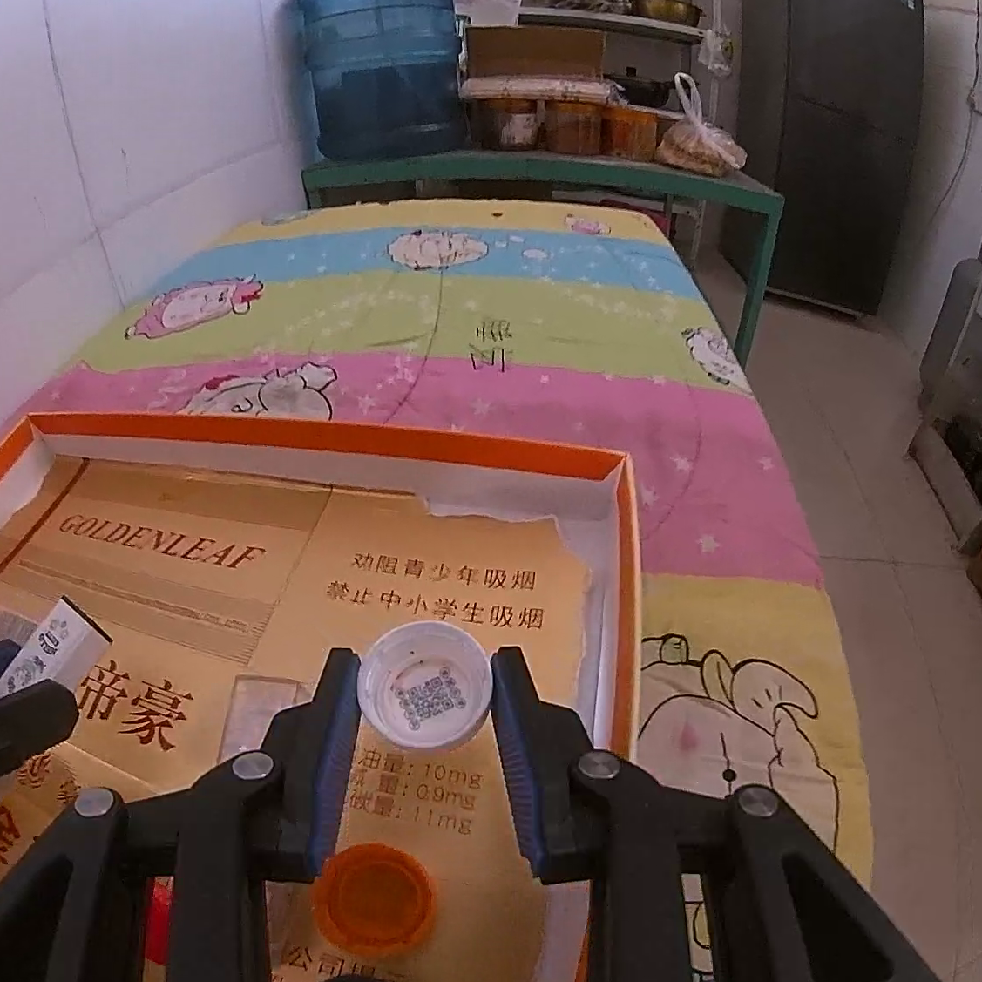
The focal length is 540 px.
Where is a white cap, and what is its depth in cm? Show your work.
Location: (426, 677)
Endpoints: (424, 621), (424, 749)
Size in the image = 749 − 621 = 128 px
True size ≈ 2.9 cm
Distance from the camera = focal length × true size / size in the image = 540 × 2.9 / 128 = 12.2 cm
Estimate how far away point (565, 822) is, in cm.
7.0
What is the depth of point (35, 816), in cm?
12.5
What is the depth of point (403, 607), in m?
0.176
